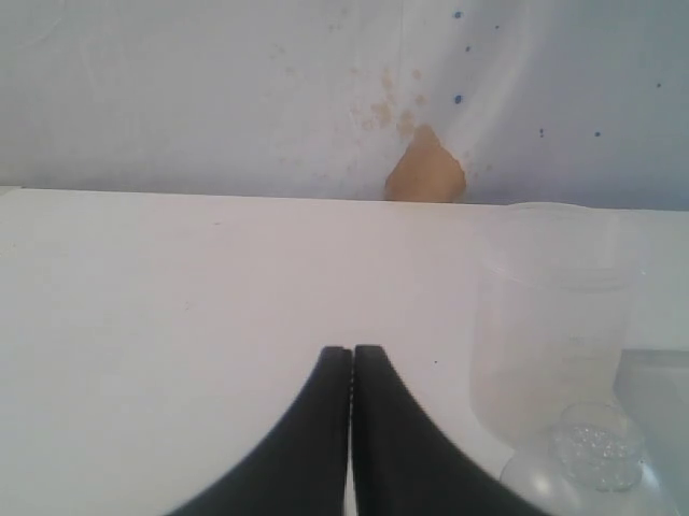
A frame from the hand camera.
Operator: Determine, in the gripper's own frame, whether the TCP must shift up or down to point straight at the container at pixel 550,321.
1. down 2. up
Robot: 1
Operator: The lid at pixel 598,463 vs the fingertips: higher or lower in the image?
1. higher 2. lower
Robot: 2
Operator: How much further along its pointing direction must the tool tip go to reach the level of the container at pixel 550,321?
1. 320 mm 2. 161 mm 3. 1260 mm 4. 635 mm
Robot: 2
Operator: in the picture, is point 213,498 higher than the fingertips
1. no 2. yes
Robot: 1
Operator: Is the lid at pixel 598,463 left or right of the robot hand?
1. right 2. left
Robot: 1
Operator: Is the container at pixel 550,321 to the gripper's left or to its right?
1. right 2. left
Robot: 1
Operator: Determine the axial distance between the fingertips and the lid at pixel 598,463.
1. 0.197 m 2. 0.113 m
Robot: 2
